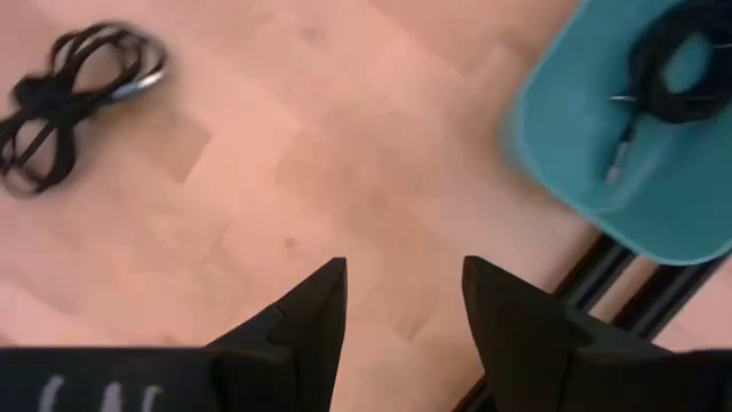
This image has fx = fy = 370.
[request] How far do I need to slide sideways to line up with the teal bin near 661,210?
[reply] Right: 183 mm.
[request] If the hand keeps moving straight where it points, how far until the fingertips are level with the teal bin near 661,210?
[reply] 130 mm.
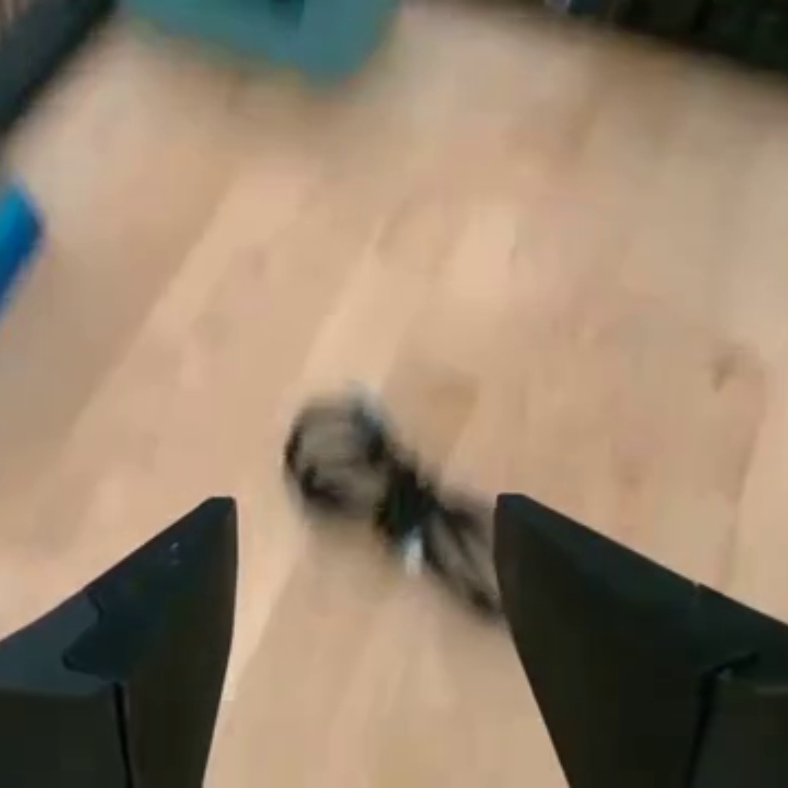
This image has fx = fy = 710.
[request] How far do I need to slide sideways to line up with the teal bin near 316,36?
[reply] Left: 8 mm.
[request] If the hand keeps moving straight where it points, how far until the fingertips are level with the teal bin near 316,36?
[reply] 393 mm.
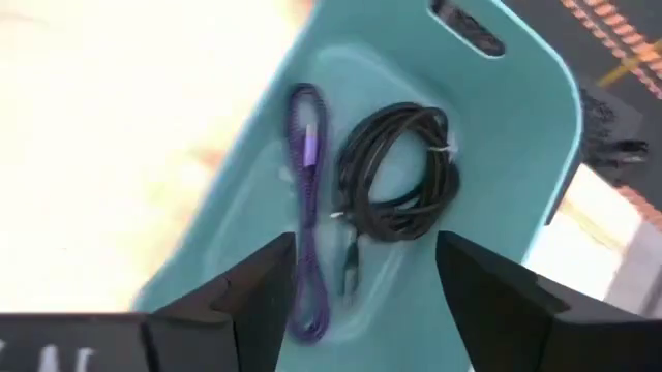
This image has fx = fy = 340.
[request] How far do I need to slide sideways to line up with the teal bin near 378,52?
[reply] Right: 16 mm.
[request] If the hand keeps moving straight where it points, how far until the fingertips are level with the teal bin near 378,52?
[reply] 120 mm.
